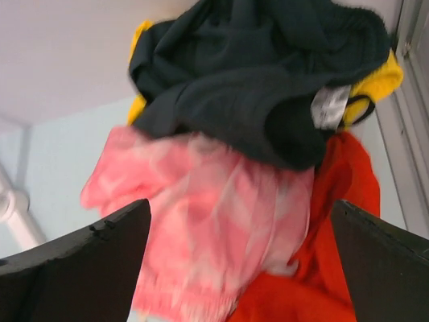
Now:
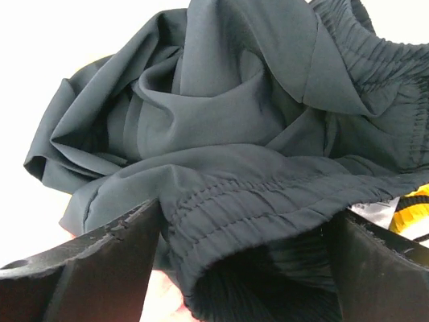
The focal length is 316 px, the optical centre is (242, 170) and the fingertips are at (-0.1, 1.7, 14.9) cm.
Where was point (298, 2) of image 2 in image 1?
out of view
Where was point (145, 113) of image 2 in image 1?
[200, 48]
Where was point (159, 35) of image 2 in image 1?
[210, 4]
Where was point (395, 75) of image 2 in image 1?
[345, 26]
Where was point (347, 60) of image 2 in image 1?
[319, 17]
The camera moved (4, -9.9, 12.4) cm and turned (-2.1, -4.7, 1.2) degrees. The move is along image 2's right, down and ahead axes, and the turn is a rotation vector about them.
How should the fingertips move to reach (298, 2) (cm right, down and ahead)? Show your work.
In image 1: out of view, so can't triangulate
Depth by eye: about 14.0 cm
Right of the camera = (x - centre x) * depth / focal length = (298 - 242) * 14.0 / 316 = 2.5 cm
Down from the camera = (y - centre y) * depth / focal length = (2 - 170) * 14.0 / 316 = -7.4 cm
From the fingertips = (right, down, depth) - fingertips = (2.5, -7.4, 14.0) - (-0.1, 1.7, 14.9) = (2.6, -9.1, -0.9) cm
Between the fingers? no
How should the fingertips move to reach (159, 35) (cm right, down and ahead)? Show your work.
In image 1: (210, 4)
Lens distortion: small
Corrected for the turn = (210, 4) rotated by (2.1, 4.7, -1.2) degrees = (232, -10)
Parallax in x = 232 - 159 = 73 px
Pixels from centre = 232 - 242 = -10 px
Depth = (focal length * move right - pixels from centre * move ahead) / parallax = (316 * 4 - (-10) * 12.4) / 73 = (1264 - (-124)) / 73 = 1388 / 73 = 19.0 cm
Right of the camera = (x - centre x) * depth / focal length = (159 - 242) * 19.0 / 316 = -5.0 cm
Down from the camera = (y - centre y) * depth / focal length = (35 - 170) * 19.0 / 316 = -8.1 cm
From the fingertips = (right, down, depth) - fingertips = (-5.0, -8.1, 19.0) - (-0.1, 1.7, 14.9) = (-4.9, -9.8, 4.1) cm
Between the fingers? no
